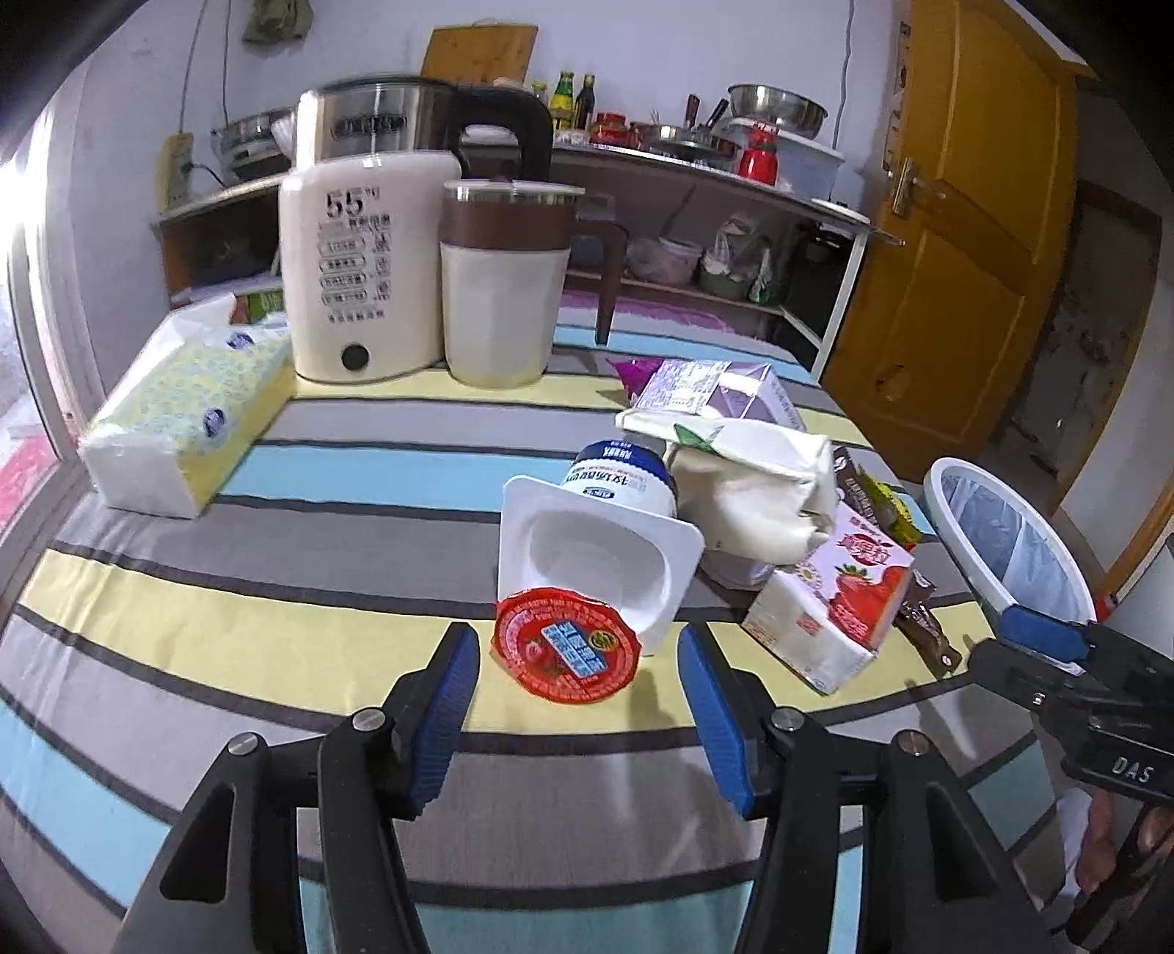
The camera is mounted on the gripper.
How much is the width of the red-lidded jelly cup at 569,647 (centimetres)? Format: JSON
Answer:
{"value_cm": 4.5}
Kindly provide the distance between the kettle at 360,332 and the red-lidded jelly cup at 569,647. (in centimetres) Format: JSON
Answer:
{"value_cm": 25.1}
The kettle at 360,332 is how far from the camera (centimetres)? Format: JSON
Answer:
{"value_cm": 25.8}
